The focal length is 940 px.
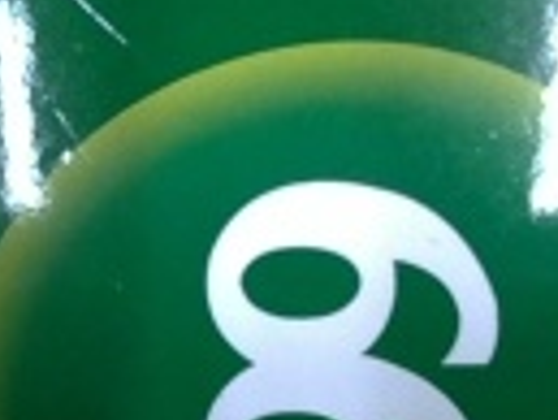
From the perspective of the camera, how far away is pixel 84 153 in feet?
0.218

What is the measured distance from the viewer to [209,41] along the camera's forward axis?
0.214 feet

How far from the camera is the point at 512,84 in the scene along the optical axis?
0.067 metres

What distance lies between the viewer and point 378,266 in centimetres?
6.9

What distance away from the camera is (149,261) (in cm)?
6.8

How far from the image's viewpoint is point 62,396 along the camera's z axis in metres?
0.071

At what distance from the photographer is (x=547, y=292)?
71mm

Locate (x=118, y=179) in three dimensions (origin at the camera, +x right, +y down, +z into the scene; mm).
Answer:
(-12, -2, 67)

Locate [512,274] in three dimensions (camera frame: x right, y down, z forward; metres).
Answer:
(0.017, 0.005, 0.070)

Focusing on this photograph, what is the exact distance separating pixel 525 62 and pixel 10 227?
0.038m

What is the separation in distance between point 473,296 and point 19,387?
1.36 inches

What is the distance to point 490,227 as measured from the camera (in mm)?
69

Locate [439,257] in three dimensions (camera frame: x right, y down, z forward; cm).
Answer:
(1.1, 0.3, 7.0)

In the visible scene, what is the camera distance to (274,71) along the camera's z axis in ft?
0.216
